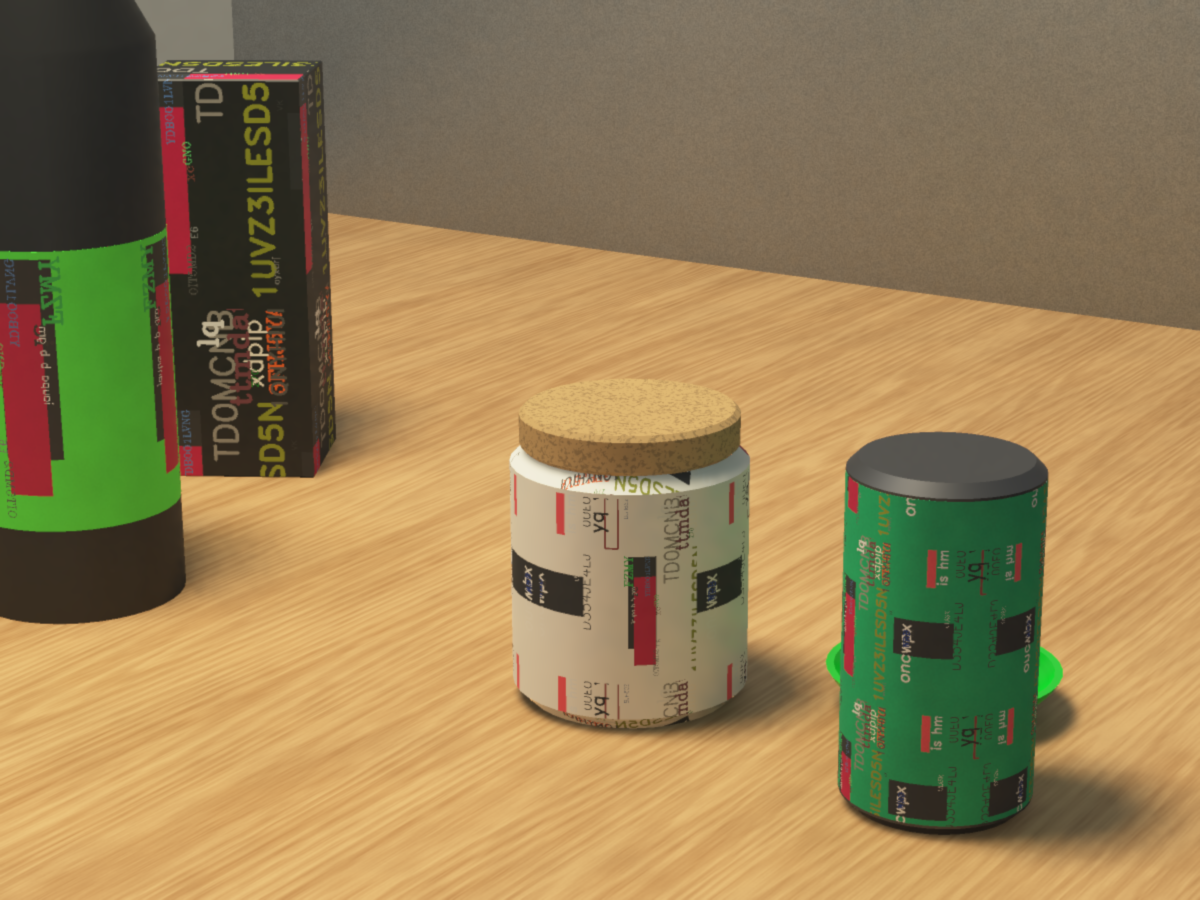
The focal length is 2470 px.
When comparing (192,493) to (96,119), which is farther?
(192,493)

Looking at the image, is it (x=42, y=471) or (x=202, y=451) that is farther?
(x=202, y=451)

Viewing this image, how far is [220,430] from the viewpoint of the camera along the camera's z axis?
119.3 centimetres

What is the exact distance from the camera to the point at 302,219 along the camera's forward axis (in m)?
1.160

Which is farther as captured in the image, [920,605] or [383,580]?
[383,580]

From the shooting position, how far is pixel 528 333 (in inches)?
57.98

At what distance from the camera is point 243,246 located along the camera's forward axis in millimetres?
1166

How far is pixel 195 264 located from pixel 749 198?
0.543 meters

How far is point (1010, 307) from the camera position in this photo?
5.022 ft

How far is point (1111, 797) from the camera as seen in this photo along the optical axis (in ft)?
2.767

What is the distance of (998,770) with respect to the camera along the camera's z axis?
810 mm

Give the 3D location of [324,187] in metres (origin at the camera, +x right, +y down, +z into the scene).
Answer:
(-0.136, -0.129, 1.215)

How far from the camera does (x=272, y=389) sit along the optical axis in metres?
1.185

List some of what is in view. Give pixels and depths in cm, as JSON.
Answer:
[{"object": "can", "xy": [941, 630], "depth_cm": 79.1}, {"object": "box", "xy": [248, 265], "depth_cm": 116.8}]

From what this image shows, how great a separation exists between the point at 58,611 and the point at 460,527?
199 mm

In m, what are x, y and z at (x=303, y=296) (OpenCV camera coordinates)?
(-0.141, -0.073, 1.171)

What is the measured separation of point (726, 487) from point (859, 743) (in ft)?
0.378

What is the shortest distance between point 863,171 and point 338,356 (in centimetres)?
37.2
